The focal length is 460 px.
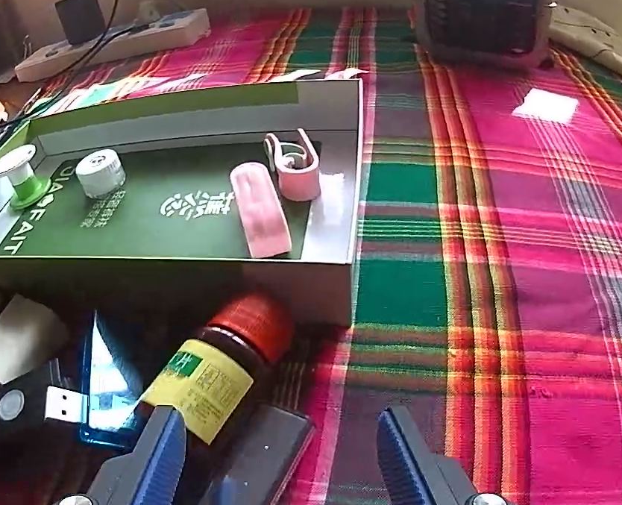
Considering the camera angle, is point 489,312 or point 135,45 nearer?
point 489,312

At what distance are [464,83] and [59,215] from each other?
0.30 meters

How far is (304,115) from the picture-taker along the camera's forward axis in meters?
0.27

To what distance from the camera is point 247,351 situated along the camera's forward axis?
0.14 metres

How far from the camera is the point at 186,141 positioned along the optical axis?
286 mm

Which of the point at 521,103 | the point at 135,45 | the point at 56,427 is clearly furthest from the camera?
the point at 135,45

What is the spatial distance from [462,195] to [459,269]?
5.5 cm

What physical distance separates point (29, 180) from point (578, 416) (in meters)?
0.32

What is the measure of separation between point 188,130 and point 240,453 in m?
0.22

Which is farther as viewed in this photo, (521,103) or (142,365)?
(521,103)

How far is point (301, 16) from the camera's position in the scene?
1.632ft

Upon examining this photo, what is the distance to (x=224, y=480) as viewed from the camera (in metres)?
0.13

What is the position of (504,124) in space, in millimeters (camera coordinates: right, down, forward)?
(130, -88, 282)

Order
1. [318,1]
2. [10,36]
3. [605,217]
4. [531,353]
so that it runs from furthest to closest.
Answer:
[10,36]
[318,1]
[605,217]
[531,353]

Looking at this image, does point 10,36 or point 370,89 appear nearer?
point 370,89

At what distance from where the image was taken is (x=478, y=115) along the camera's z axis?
291 millimetres

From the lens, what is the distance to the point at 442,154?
0.848ft

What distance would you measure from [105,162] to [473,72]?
0.29 meters

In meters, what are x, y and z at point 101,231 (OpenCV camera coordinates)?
(-0.113, -0.013, 0.231)

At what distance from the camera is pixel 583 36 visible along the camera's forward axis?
1.270 feet

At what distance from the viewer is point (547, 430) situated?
13.7 centimetres

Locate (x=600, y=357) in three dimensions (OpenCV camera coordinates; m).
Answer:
(0.117, 0.038, 0.154)

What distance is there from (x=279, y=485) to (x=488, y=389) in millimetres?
81
